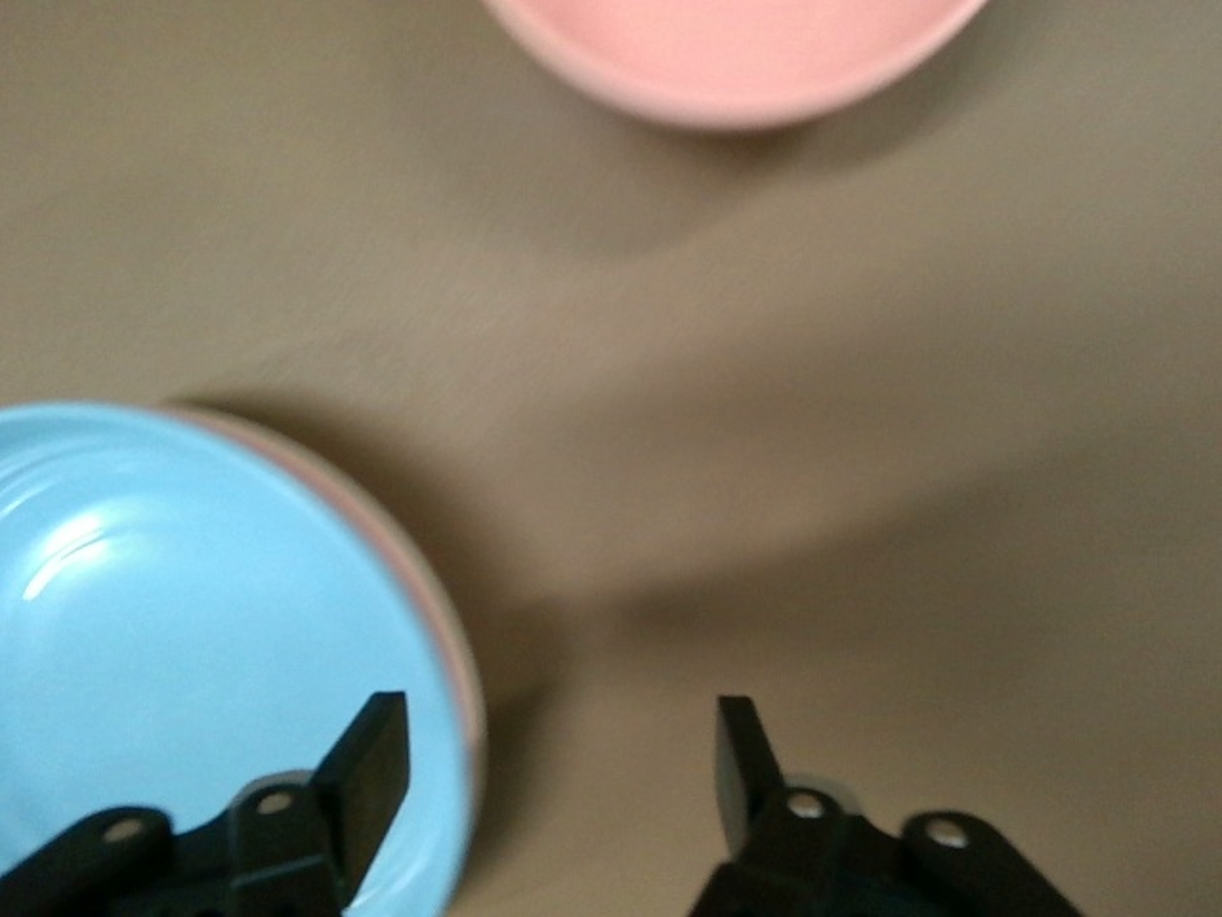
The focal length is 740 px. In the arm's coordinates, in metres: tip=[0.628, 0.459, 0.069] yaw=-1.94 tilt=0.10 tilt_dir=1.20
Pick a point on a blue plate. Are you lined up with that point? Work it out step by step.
Blue plate: pixel (201, 621)
Where the gripper would land: (602, 622)
Offset right in the image ≈ -0.126 m
Offset up in the image ≈ 0.003 m
Image right, in the arm's axes = (cos(yaw), sin(yaw)) = (cos(-1.94), sin(-1.94)) = (-0.361, -0.933)
Image up, in the arm's axes = (-sin(yaw), cos(yaw)) = (0.933, -0.361)
Move = offset right × image right + offset up × image up = -0.126 × (-0.361, -0.933) + 0.003 × (0.933, -0.361) = (0.048, 0.116) m
New position = tip + move = (0.628, 0.459) + (0.048, 0.116) = (0.676, 0.575) m
Length of the move = √(0.048² + 0.116²) = 0.126 m
Lined up (within 0.02 m)? 0.126 ≥ 0.02, so no
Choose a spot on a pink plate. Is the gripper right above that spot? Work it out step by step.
Pink plate: pixel (722, 65)
Where the gripper would land: (602, 622)
Offset right in the image ≈ 0.037 m
Offset up in the image ≈ 0.160 m
Image right, in the arm's axes = (cos(yaw), sin(yaw)) = (cos(-1.94), sin(-1.94)) = (-0.361, -0.933)
Image up, in the arm's axes = (-sin(yaw), cos(yaw)) = (0.933, -0.361)
Move = offset right × image right + offset up × image up = 0.037 × (-0.361, -0.933) + 0.160 × (0.933, -0.361) = (0.136, -0.092) m
New position = tip + move = (0.628, 0.459) + (0.136, -0.092) = (0.764, 0.367) m
Length of the move = √(0.136² + (-0.092)²) = 0.164 m
Lined up (within 0.02 m)? 0.164 ≥ 0.02, so no
